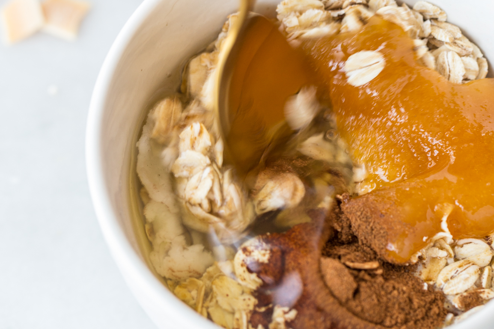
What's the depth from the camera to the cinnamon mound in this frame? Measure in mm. 220
